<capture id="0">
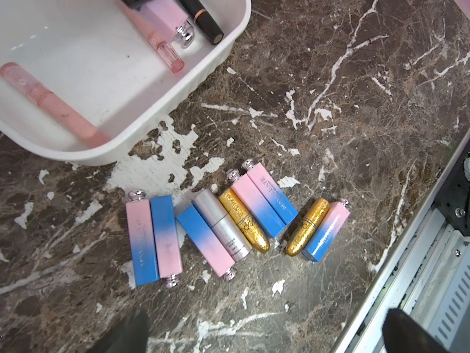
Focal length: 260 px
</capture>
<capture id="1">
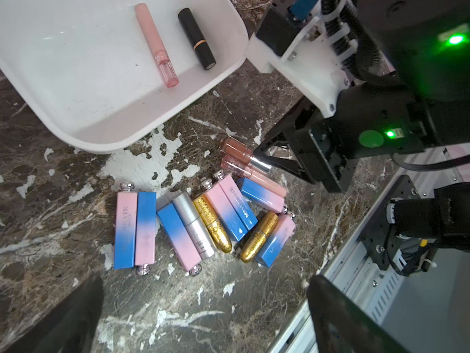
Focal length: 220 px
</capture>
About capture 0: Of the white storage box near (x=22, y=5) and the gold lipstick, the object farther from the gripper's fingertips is the white storage box.
